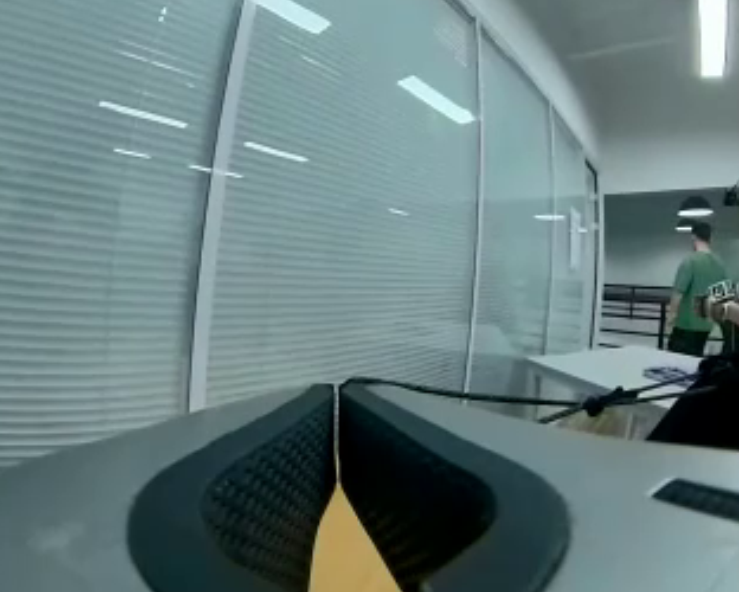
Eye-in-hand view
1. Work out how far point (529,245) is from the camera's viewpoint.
194 centimeters
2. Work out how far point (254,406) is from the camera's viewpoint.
10 centimeters
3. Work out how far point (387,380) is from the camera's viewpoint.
112 centimeters
